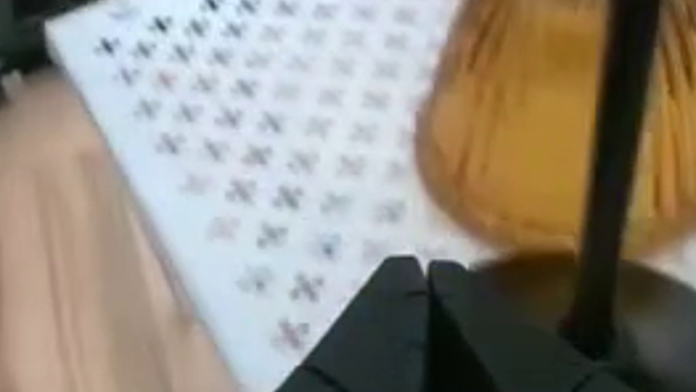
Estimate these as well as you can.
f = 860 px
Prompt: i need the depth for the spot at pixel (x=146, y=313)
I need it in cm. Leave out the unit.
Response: 34.5

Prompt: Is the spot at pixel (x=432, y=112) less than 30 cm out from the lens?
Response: yes

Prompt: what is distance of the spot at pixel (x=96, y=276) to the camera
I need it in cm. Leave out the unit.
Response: 36.1

